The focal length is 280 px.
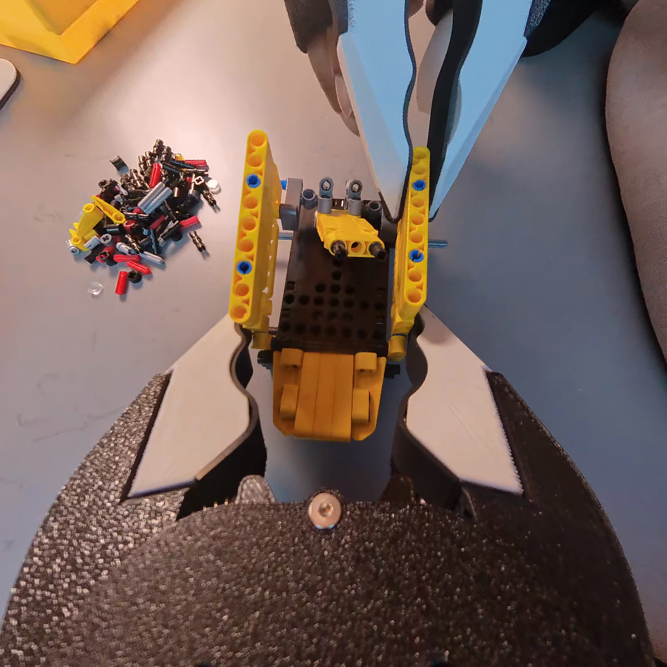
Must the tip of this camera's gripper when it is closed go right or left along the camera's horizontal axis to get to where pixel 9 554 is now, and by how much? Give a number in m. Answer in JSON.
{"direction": "left", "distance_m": 0.163}

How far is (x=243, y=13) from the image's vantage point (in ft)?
0.879

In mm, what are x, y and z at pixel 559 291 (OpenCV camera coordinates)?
(139, -26, 172)

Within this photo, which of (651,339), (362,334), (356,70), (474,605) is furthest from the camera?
(651,339)

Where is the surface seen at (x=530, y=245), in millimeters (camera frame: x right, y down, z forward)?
(129, -58, 183)

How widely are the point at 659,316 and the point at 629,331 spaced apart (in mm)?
17

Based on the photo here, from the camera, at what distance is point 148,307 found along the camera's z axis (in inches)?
7.07

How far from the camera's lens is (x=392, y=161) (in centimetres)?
11.2

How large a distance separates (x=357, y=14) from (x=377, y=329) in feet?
0.363

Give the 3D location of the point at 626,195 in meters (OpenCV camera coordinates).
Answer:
(0.181, -0.086, 0.173)

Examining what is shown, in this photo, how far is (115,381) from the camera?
16.6cm

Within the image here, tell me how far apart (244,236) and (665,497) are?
0.231 metres

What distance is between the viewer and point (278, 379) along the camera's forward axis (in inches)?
5.12

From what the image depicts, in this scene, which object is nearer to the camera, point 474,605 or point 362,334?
point 474,605

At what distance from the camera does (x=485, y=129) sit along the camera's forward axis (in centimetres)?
21.4

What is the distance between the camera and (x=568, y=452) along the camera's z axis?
0.145m

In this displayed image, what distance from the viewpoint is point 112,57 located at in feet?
0.838

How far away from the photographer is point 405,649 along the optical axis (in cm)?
3.8

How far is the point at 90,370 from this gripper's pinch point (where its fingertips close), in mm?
151

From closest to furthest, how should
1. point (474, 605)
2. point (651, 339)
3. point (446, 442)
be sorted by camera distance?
point (474, 605), point (446, 442), point (651, 339)

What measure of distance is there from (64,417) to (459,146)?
24.3 centimetres

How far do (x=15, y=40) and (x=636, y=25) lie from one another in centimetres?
49.4

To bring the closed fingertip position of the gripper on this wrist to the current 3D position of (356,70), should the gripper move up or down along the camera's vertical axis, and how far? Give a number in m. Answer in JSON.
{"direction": "up", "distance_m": 0.077}

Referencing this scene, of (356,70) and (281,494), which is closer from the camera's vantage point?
(356,70)

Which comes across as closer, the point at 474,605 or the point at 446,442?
the point at 474,605

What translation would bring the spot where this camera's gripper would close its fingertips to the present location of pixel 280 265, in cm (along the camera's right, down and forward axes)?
(-3.5, -3.0, 3.1)

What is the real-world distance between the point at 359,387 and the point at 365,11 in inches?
5.22
